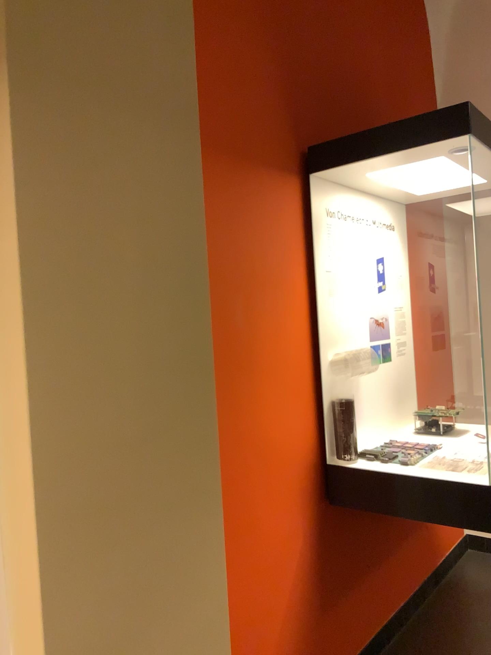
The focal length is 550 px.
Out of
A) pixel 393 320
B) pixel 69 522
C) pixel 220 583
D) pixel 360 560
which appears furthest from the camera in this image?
pixel 393 320

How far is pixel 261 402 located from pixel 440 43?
2614mm

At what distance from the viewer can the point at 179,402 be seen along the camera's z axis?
1.35 meters

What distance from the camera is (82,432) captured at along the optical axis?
1.12 meters

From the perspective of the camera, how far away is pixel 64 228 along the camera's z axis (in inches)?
43.5

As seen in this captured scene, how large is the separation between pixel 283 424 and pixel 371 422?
0.64m

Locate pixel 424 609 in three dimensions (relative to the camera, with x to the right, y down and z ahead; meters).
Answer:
(0.86, 1.37, 2.60)

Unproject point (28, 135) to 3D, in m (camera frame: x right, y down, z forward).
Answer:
(-0.42, -0.35, 1.05)

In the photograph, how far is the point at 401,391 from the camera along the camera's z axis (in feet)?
8.65

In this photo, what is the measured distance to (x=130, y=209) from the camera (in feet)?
4.09

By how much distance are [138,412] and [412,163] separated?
4.54ft

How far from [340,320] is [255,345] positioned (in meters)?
0.53

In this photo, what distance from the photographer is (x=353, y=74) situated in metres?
2.44

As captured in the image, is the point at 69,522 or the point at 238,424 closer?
the point at 69,522

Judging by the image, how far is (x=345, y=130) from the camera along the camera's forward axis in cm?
238

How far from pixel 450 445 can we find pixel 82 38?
6.04 ft

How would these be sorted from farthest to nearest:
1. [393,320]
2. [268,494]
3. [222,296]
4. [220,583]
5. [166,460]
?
[393,320]
[268,494]
[222,296]
[220,583]
[166,460]

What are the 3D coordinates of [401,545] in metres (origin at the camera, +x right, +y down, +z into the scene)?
(0.76, 1.08, 2.64)

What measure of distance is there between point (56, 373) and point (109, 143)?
0.52 meters

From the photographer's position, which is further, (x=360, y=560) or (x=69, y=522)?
(x=360, y=560)

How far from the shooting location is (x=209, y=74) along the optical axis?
65.5 inches

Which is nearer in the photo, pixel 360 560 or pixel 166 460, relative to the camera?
pixel 166 460

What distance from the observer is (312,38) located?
2.17 m
